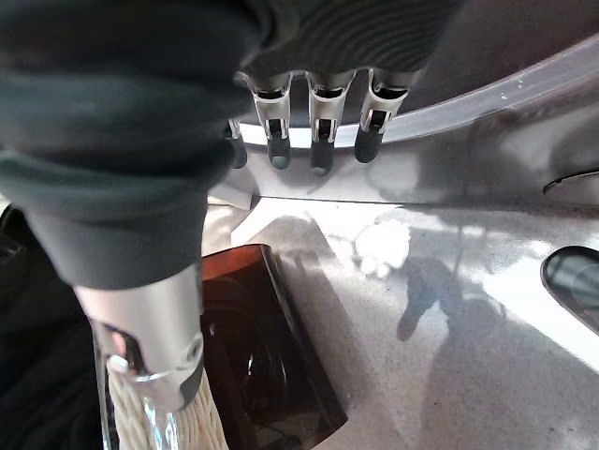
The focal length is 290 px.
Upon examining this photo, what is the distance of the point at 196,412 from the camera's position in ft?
0.456

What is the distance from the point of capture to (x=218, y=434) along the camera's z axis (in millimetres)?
152

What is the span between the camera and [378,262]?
19.12 inches

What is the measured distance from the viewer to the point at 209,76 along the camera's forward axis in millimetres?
51

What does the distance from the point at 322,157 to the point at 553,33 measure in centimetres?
13.1

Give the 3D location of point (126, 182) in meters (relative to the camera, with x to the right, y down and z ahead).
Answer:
(-0.027, -0.010, 0.051)

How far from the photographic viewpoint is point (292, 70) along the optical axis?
0.241 ft

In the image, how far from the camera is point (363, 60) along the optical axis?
0.070 m

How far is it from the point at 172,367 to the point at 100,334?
0.018m

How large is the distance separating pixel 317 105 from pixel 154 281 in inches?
4.74

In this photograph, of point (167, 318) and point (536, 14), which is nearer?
point (167, 318)

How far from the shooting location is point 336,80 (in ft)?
0.415

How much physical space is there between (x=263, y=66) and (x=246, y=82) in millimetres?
50

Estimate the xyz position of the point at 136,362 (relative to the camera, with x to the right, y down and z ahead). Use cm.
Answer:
(-3.5, 2.9, 7.0)

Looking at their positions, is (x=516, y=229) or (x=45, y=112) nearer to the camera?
(x=45, y=112)

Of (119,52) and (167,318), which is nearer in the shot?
(119,52)

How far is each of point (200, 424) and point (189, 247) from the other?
0.116 m

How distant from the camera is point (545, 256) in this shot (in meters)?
0.377

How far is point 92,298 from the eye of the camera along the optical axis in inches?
2.46

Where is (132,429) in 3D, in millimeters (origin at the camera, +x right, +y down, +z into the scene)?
(-59, 73, 114)

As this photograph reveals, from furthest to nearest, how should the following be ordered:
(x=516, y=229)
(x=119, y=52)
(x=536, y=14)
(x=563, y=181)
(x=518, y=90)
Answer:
(x=516, y=229)
(x=563, y=181)
(x=518, y=90)
(x=536, y=14)
(x=119, y=52)

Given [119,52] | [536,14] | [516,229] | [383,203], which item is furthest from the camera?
[383,203]

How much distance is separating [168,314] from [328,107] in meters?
0.122
